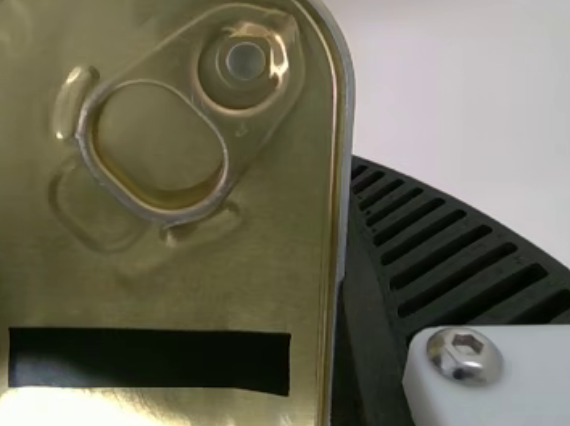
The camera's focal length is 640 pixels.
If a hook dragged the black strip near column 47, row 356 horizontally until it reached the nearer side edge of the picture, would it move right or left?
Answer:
Left
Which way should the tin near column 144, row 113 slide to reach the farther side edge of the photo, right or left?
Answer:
Right
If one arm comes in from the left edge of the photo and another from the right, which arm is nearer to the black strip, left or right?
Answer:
Left
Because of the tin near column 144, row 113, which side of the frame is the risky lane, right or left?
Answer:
Left
